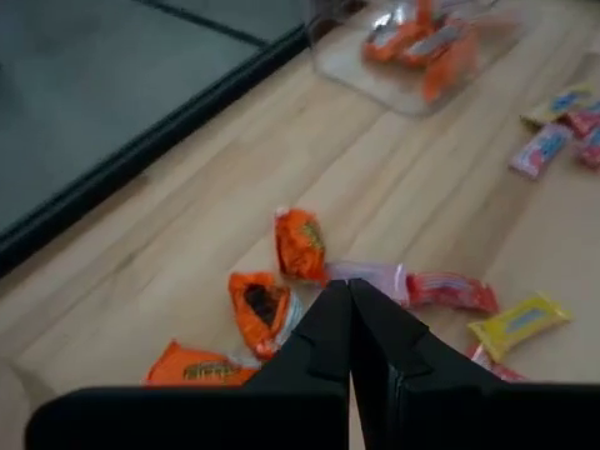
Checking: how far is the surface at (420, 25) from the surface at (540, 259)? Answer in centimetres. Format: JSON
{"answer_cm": 27.1}

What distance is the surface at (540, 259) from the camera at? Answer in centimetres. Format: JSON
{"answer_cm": 26.8}

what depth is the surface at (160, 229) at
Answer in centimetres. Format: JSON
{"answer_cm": 31.1}

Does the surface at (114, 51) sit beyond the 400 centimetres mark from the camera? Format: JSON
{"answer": false}

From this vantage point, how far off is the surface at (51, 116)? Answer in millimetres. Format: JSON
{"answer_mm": 1819}

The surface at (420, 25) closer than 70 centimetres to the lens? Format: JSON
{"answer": true}

